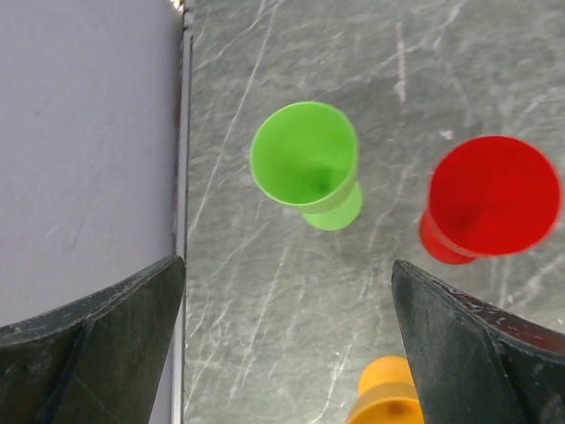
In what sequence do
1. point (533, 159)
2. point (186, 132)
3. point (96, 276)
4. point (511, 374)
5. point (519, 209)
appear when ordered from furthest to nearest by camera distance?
point (186, 132) > point (96, 276) > point (519, 209) > point (533, 159) > point (511, 374)

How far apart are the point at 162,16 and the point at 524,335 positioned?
59.9 cm

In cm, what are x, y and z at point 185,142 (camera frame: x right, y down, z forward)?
(-13.3, -9.6, 52.4)

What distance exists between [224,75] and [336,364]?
393 mm

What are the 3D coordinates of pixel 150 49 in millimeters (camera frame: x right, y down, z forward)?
(-175, -216, 506)

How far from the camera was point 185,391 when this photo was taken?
1.475ft

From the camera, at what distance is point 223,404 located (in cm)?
43.4

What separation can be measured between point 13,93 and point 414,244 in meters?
0.400

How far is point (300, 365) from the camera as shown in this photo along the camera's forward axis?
0.420 metres

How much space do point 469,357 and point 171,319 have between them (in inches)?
4.02

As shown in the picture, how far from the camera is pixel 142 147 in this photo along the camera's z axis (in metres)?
0.470

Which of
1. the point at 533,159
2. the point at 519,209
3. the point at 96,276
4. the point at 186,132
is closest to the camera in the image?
the point at 533,159

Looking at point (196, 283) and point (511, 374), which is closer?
point (511, 374)

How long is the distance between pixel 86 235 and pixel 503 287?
0.424 meters

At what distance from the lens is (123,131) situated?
0.438 m

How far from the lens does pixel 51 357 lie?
0.240 feet

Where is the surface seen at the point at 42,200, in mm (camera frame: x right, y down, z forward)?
(-205, -9, 324)

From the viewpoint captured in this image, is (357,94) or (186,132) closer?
(357,94)

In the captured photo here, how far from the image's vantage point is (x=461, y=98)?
1.407 feet

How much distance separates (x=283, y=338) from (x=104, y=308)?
14.13 inches

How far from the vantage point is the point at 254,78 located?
0.503 metres

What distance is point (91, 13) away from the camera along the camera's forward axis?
402mm

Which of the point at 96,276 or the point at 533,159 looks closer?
the point at 533,159
